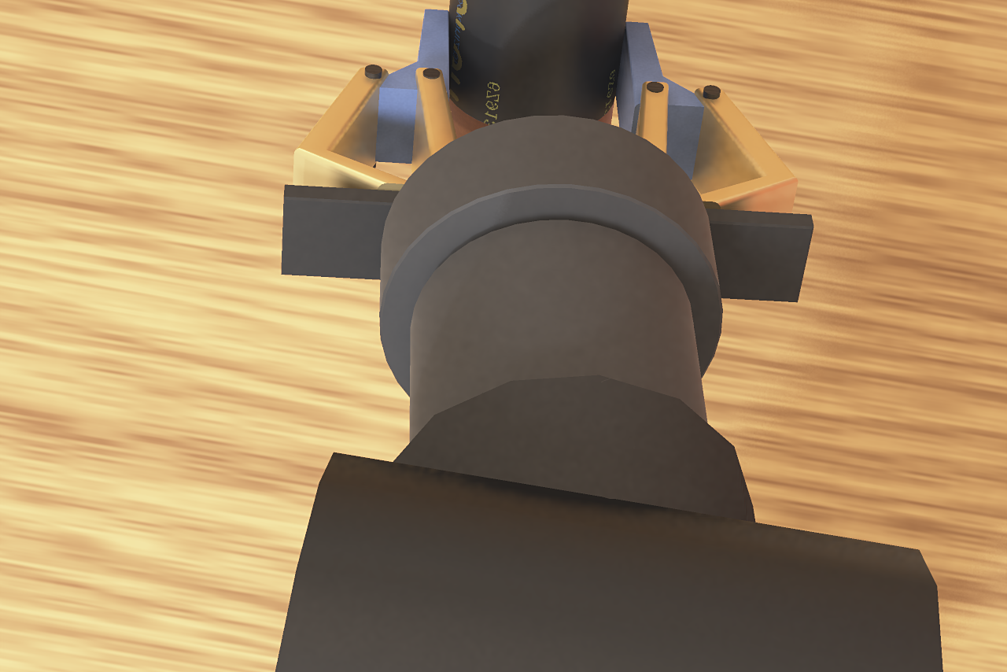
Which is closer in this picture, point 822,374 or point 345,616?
point 345,616

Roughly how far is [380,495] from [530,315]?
0.09 meters

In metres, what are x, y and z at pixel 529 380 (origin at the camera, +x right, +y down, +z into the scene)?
(0.005, 0.009, 0.462)

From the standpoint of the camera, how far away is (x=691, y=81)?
2.641 feet

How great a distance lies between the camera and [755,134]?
584mm

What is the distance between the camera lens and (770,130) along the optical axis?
0.80 metres

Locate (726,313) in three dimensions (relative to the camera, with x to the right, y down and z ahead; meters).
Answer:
(0.078, -0.008, 0.802)

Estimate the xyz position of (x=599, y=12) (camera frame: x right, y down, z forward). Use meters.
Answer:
(0.025, -0.085, 0.601)

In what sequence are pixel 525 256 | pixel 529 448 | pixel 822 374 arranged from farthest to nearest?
pixel 822 374
pixel 525 256
pixel 529 448

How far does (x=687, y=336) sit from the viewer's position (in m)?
0.51

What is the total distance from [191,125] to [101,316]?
0.07 m

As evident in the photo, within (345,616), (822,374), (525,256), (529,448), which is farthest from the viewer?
(822,374)

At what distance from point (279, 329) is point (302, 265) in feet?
0.80

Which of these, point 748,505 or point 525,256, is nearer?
point 748,505

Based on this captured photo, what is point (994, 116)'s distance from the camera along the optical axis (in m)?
0.80

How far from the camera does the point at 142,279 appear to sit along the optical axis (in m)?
0.80

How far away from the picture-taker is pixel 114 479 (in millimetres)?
800

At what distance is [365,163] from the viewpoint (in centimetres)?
59.5

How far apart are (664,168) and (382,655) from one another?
18.5 centimetres

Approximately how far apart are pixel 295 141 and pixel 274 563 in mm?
148

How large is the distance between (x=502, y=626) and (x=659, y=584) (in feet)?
0.10

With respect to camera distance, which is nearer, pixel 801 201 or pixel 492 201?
pixel 492 201

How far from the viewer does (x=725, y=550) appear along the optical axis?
1.350ft
